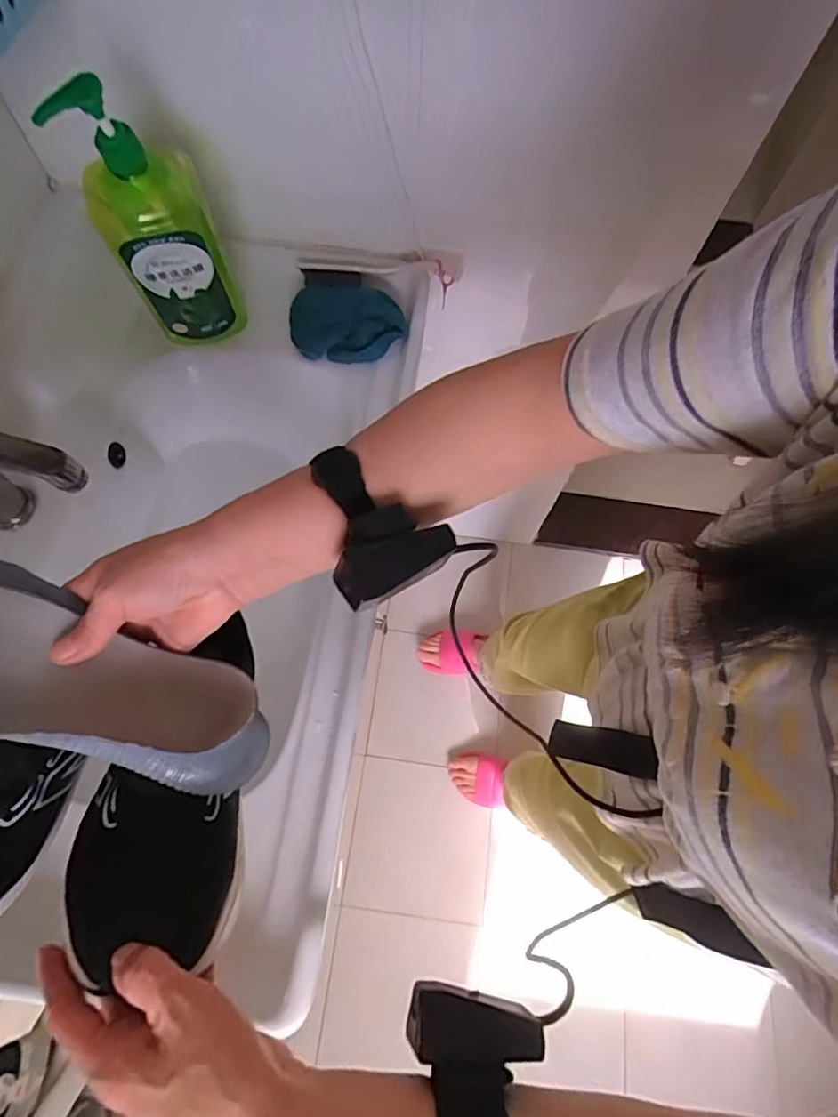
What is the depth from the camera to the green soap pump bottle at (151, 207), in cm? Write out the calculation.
Opposite edges: (72, 77), (229, 338)
Real size parallel to the image plane ≈ 31.7 cm
Apparent size = √((229 - 72)² + (338 - 77)²) = 305 px
Focal length ≈ 560 px
Distance from the camera = focal length · real size / apparent size = 560 · 31.7 / 305 = 58.2 cm
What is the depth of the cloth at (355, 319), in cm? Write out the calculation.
Opposite edges: (288, 323), (408, 323)
Real size parallel to the image plane ≈ 15.0 cm
Apparent size = 408 - 288 = 120 px
Distance from the camera = focal length · real size / apparent size = 560 · 15.0 / 120 = 70.0 cm
